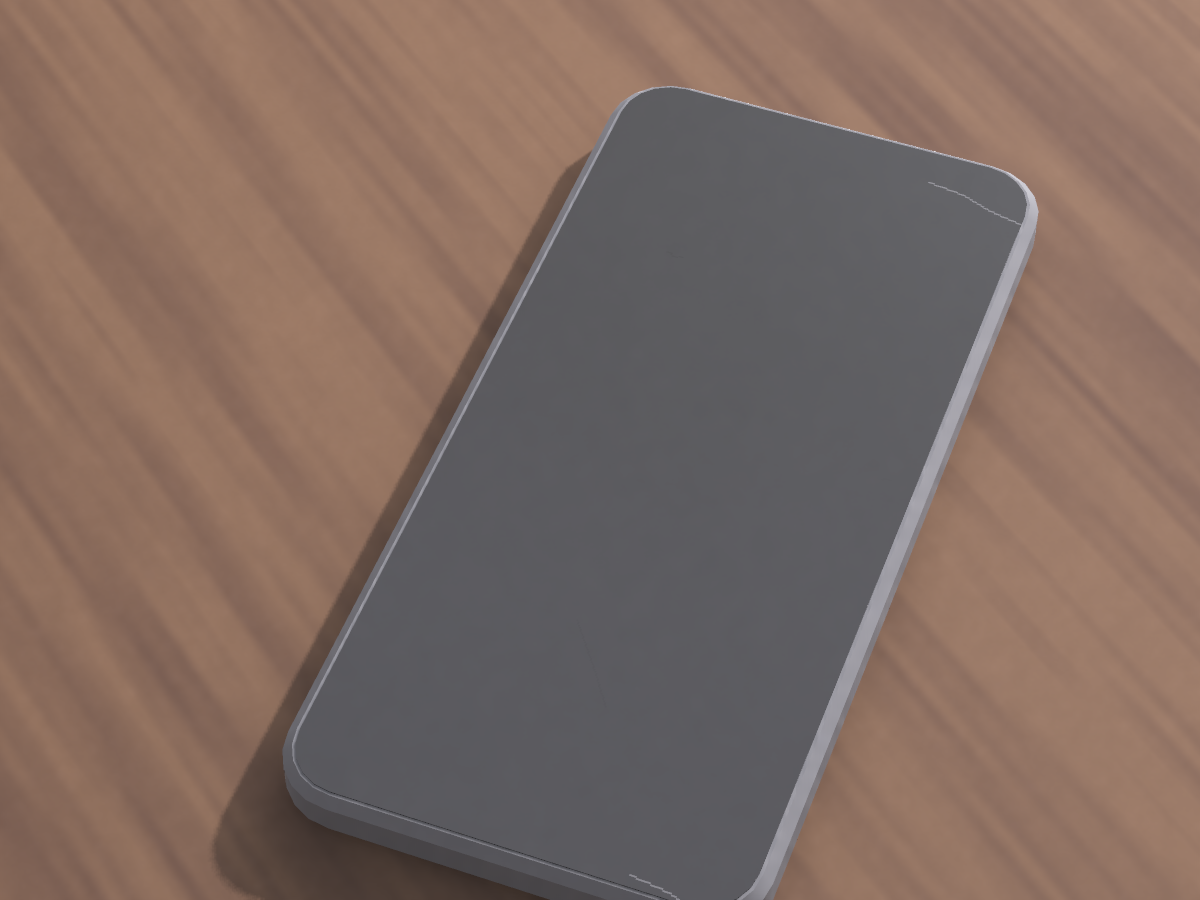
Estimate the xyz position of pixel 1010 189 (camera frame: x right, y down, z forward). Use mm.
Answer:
(67, -43, 535)

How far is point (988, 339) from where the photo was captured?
1.695 feet

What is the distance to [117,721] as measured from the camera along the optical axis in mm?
482

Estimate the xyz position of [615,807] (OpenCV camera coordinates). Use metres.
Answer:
(0.002, 0.050, 0.461)

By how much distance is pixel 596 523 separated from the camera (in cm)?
49.3

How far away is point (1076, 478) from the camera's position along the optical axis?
50.8 centimetres

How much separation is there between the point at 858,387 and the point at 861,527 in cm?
2.7

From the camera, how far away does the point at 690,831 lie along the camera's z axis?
1.505 ft

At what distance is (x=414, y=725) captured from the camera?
1.544 feet

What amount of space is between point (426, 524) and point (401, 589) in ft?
0.041

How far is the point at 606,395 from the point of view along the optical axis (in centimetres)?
50.9

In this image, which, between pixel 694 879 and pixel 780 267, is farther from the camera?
pixel 780 267

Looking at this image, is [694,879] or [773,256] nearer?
[694,879]

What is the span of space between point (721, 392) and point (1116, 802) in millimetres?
90

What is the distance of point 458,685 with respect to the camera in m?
0.475

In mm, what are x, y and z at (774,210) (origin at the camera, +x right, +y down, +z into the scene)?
(28, -39, 533)

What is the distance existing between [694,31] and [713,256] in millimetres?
61

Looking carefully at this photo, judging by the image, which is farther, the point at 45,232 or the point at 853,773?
the point at 45,232

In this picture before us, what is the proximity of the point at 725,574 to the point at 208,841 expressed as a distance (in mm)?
86

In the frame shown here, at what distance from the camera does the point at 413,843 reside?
0.462 m
